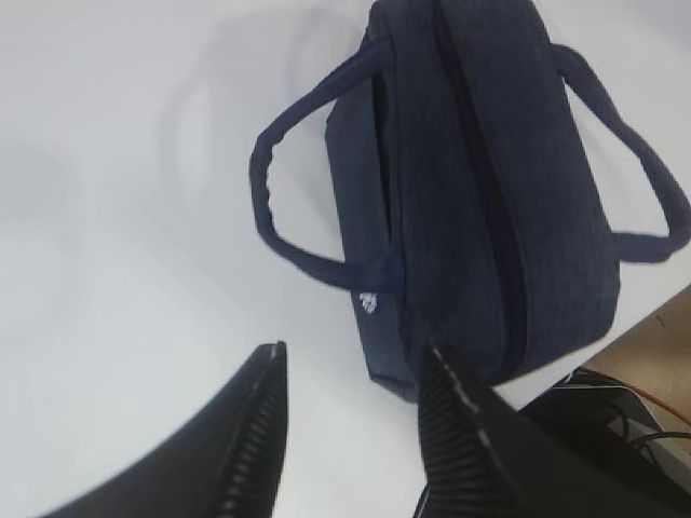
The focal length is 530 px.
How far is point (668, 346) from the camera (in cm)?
113.9
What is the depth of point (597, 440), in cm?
85.4
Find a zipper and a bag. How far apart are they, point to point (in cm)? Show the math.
Zipper: at (504, 243), depth ≈ 22.6 cm
Bag: at (483, 250), depth ≈ 23.0 cm
Gap in the image plane ≈ 0.9 cm
Depth gap = 23.0 − 22.6 = 0.4 cm
Straight-line distance = √(gap in the image plane² + depth gap²) = √(0.9² + 0.4²) = 1.0 cm
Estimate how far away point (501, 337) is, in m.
0.226
